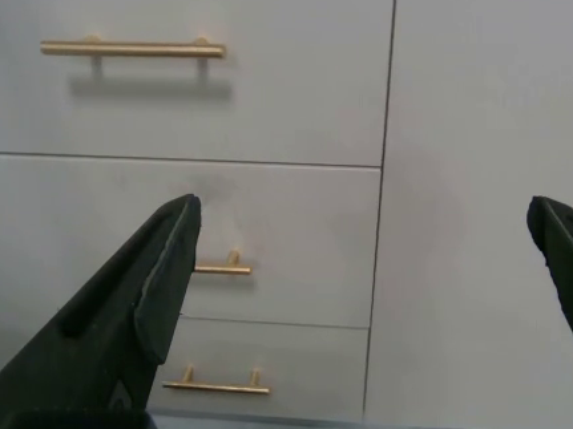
- Which is farther out, the spot at column 4, row 304 or the spot at column 524, row 130? Reply in plain English.
- Of the spot at column 4, row 304 and the spot at column 524, row 130, the one sitting further away is the spot at column 4, row 304.
- does the spot at column 374, row 323 sit closer to the lens than the spot at column 218, row 134 does
- no
- depth of the spot at column 95, row 43
Reply in plain English.
- The depth at the spot at column 95, row 43 is 347 mm.
- Checking: how far is the spot at column 314, row 339 from my camera right now? Reply in plain English.
- The spot at column 314, row 339 sits 540 mm from the camera.
- How far away from the viewer does the spot at column 180, row 76 sit? Reply in plain English.
- The z-distance from the camera to the spot at column 180, row 76 is 369 mm.
